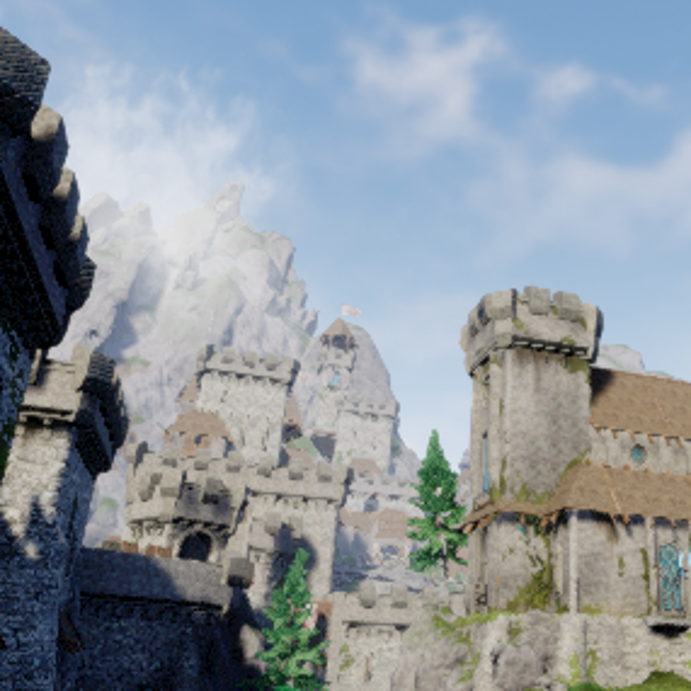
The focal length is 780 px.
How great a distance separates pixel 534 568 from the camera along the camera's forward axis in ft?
146

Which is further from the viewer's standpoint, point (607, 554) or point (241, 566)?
point (241, 566)

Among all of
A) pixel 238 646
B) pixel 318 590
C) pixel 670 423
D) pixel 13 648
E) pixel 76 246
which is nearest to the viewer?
pixel 76 246

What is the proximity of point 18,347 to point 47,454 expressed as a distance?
40.9 feet

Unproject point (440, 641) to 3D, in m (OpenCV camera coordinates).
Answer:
(6.07, 18.13, 46.64)

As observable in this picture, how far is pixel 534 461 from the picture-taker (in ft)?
153

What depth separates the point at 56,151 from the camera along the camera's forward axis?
20240mm

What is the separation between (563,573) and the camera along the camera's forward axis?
42.4 metres

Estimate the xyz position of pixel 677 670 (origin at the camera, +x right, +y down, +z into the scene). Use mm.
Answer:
(17702, 17273, 38492)

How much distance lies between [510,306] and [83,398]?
26083mm

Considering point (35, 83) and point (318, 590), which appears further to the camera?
point (318, 590)

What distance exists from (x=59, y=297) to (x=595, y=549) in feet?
102

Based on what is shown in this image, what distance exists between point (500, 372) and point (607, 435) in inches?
316

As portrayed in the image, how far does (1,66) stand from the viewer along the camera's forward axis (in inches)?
688

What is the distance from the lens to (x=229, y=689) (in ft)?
168

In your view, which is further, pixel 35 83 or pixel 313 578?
pixel 313 578

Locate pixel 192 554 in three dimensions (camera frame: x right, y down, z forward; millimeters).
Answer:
(-11008, 15996, 61248)

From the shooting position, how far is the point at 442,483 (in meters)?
55.7

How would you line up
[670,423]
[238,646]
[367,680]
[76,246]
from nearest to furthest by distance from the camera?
[76,246] < [670,423] < [238,646] < [367,680]

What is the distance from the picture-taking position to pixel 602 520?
141ft

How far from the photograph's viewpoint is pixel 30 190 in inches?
795

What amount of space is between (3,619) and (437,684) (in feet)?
80.2

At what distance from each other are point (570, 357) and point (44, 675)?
112 ft
